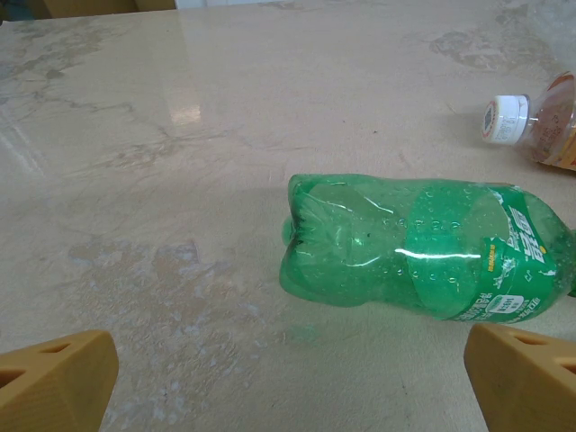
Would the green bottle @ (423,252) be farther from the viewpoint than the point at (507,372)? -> yes
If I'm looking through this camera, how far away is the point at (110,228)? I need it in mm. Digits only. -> 208
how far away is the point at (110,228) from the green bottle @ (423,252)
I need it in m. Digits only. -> 0.174
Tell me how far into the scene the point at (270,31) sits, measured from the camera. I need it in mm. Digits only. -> 367
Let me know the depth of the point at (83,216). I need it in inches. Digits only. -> 8.4
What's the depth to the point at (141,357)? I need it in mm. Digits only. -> 160
